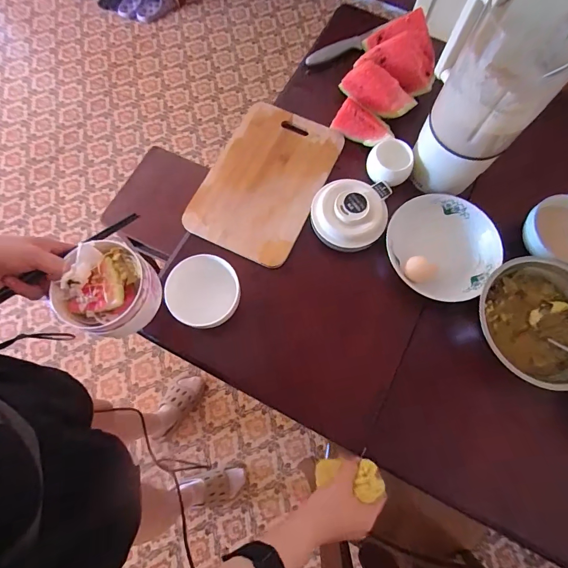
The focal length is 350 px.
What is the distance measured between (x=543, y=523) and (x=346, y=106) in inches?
30.67

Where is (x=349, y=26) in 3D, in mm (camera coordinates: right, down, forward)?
(147, -580, 777)

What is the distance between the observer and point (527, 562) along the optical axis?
3.848ft

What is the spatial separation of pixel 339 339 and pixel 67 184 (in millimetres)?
460

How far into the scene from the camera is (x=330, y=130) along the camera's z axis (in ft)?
2.162

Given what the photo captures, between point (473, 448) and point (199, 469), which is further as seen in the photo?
point (199, 469)

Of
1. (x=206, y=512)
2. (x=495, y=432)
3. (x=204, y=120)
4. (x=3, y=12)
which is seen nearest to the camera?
(x=495, y=432)

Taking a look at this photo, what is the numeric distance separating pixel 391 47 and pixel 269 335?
561mm

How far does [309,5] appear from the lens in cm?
194.8

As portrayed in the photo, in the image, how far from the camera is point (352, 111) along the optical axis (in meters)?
0.630

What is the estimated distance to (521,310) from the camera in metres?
0.542

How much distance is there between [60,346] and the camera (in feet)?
4.364

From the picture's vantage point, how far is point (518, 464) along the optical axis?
0.563 m

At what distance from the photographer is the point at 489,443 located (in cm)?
56.5

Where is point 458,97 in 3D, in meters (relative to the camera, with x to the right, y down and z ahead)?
(0.242, -0.259, 0.475)

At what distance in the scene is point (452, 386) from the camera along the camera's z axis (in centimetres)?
56.6

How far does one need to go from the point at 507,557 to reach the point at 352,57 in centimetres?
162.2

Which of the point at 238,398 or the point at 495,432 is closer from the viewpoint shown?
the point at 495,432

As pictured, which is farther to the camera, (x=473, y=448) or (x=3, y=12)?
(x=3, y=12)

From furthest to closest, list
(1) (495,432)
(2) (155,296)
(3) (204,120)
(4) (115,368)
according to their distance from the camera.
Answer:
(3) (204,120) > (4) (115,368) > (1) (495,432) > (2) (155,296)

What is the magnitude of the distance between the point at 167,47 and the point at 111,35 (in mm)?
340

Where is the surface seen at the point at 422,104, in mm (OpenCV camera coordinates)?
(280, -362, 692)

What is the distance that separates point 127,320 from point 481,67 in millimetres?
517
